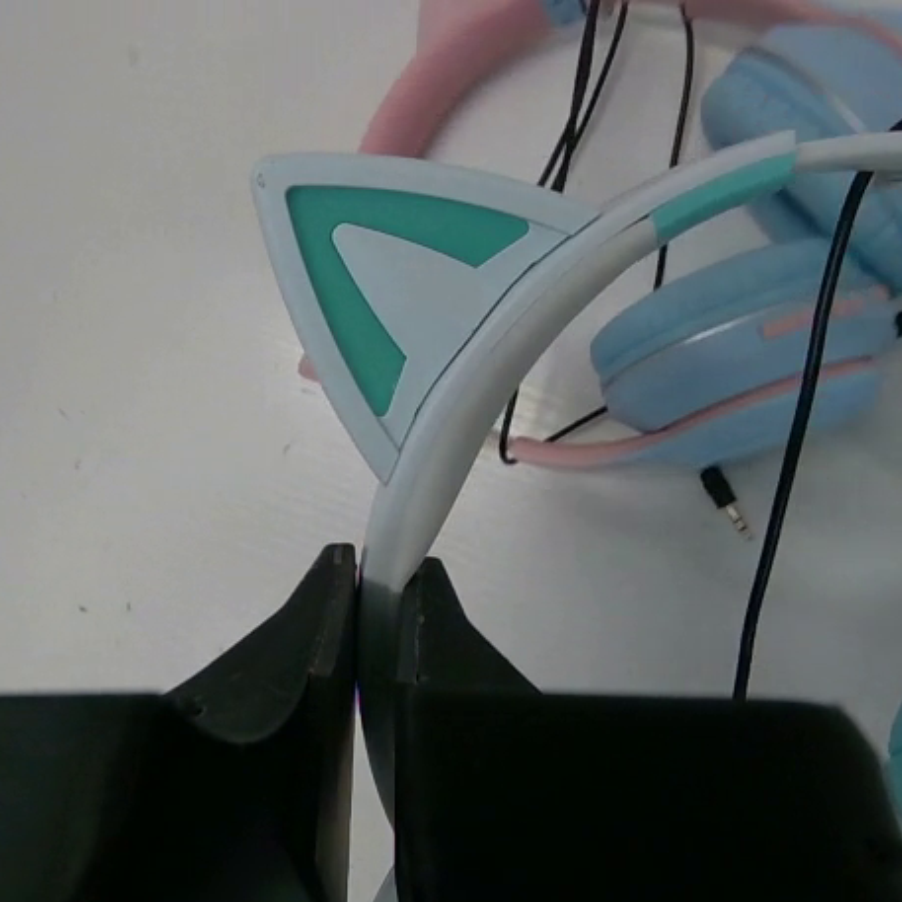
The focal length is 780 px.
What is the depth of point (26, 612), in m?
0.378
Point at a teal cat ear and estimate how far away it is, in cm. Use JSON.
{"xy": [397, 255], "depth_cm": 11.4}
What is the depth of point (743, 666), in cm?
28.6
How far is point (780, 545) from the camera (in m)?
0.284
